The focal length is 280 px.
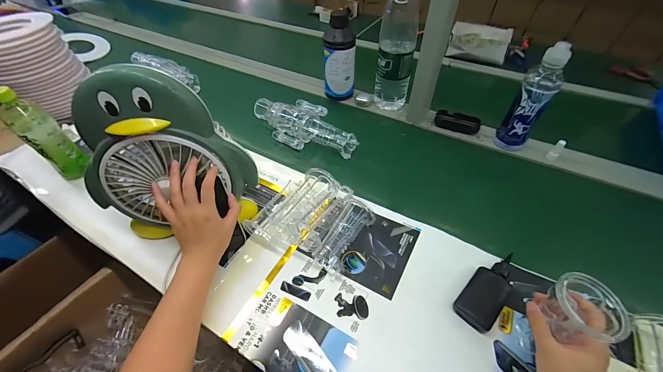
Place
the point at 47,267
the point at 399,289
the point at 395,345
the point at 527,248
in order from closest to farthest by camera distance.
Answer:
the point at 395,345, the point at 399,289, the point at 527,248, the point at 47,267

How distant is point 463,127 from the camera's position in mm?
736

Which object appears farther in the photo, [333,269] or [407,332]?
[333,269]

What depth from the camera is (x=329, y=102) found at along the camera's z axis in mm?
851

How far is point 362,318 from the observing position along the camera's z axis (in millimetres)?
429

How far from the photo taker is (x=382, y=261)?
19.25 inches

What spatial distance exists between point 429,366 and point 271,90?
31.22 inches

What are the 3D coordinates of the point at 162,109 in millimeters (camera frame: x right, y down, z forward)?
(-231, -105, 384)

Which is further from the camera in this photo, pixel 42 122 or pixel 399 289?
pixel 42 122

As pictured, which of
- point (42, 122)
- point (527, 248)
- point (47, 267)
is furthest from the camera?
point (47, 267)

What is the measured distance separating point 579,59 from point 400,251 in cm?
109.0

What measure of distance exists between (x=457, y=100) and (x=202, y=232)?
3.592 feet

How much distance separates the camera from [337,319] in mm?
426

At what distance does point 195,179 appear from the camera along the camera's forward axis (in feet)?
1.38

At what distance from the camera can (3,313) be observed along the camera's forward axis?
90.6 cm

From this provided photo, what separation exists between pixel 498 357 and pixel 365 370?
0.19 m

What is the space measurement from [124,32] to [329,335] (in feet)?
5.25

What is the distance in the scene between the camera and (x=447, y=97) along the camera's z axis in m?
1.17

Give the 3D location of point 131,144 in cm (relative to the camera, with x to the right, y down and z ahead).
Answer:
(-28.9, -6.0, 40.4)

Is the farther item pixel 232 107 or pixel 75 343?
pixel 232 107

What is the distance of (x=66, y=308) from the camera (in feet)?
1.95

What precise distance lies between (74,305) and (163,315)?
1.352 ft

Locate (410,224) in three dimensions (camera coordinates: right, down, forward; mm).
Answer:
(150, 74, 533)
